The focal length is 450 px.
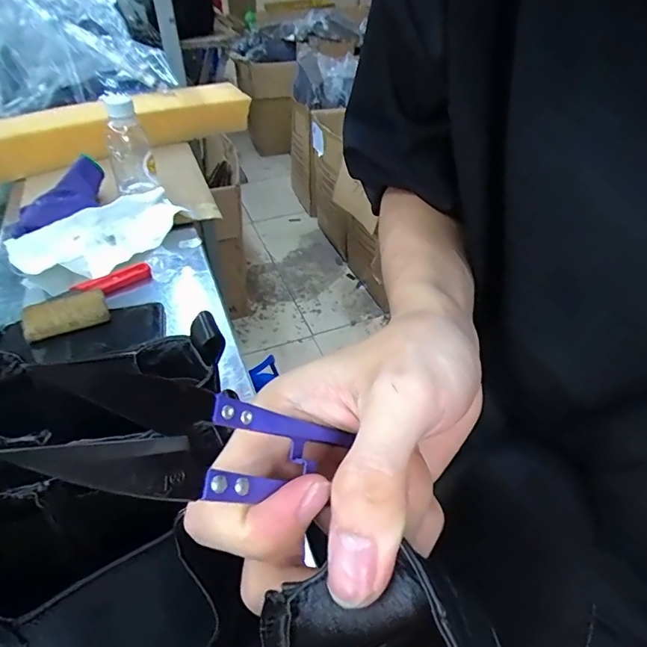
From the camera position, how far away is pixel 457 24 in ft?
0.644

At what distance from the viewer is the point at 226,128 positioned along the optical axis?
853 mm

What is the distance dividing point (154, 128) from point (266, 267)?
1010 millimetres

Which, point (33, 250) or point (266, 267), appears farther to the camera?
point (266, 267)

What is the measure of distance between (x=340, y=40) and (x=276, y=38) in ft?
1.168

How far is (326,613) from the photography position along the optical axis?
0.114 metres

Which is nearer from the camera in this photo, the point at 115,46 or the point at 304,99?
the point at 115,46

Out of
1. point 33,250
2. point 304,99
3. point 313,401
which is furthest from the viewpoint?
point 304,99

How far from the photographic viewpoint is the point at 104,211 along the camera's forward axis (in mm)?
551

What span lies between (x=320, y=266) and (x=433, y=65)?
1.537 metres

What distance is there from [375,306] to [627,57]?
1.389 meters

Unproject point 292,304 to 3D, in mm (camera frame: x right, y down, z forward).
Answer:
(-109, -67, 1583)

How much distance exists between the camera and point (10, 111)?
2.476 feet

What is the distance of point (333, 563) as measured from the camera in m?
0.115

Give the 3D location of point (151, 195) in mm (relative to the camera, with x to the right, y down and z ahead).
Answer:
(-226, -168, 589)

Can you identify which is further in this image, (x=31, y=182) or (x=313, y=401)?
(x=31, y=182)

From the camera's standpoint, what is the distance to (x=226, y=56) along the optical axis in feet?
6.888

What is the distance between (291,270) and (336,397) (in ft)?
5.289

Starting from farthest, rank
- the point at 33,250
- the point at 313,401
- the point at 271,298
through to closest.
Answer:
the point at 271,298
the point at 33,250
the point at 313,401

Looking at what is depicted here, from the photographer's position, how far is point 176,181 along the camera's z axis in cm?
84.2

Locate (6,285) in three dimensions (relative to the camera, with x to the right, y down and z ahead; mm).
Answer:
(-342, -41, 484)

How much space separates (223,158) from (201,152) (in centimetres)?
12.6

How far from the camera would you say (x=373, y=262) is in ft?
4.685
